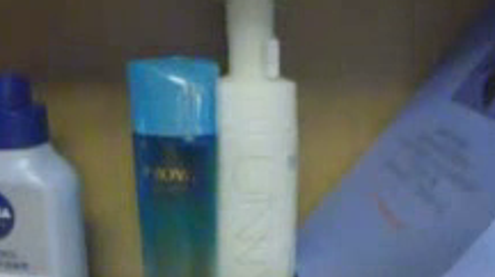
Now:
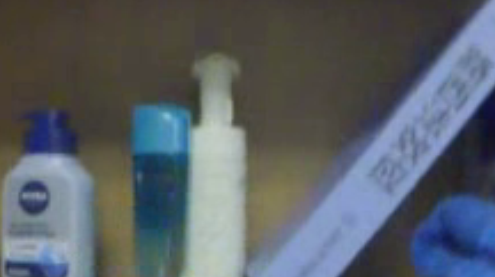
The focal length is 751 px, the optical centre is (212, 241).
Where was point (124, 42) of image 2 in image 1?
out of view
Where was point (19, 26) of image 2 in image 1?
out of view
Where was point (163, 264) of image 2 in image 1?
out of view
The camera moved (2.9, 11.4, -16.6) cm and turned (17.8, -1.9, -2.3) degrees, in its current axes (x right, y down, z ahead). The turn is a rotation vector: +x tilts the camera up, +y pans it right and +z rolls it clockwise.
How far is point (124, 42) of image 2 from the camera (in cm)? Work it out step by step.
Match in image 1: out of view, so can't triangulate
Estimated depth ≈ 56.7 cm
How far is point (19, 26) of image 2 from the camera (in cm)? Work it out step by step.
Match in image 1: out of view, so can't triangulate
Estimated depth ≈ 56.5 cm
